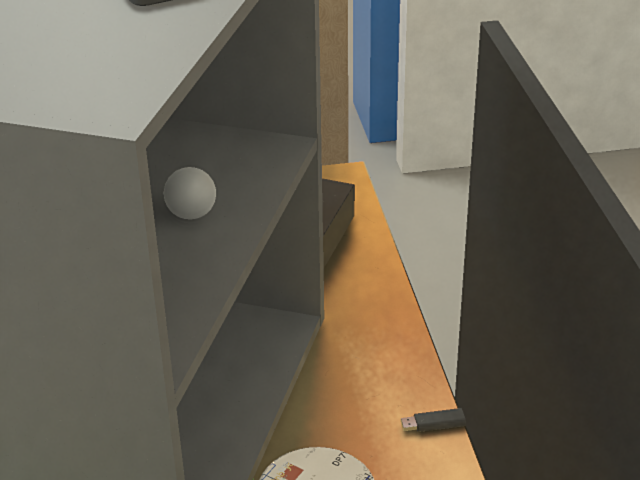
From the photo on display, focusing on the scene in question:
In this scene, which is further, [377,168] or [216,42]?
[377,168]

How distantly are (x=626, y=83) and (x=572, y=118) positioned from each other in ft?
0.415

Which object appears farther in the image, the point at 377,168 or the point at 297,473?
the point at 377,168

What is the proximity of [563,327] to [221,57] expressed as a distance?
42.2 centimetres

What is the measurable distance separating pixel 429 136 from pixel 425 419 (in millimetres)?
1444

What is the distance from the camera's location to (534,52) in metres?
2.349

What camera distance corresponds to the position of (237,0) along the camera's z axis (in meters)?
0.785

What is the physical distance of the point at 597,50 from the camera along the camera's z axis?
237.1 cm

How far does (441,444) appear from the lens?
1.016 metres

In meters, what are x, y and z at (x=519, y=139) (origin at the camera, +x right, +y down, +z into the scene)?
(0.203, -0.102, 1.225)

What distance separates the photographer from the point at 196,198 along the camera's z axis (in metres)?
0.902

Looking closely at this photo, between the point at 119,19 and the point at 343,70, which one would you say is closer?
the point at 119,19

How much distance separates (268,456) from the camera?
3.308ft

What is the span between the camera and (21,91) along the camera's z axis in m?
0.691

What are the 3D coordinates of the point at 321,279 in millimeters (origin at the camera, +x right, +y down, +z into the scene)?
(1, 37, 1116)

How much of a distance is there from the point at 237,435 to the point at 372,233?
0.330 m

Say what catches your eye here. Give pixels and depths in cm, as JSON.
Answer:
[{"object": "ball", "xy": [189, 193], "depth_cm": 90.0}]

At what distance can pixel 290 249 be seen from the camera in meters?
1.100
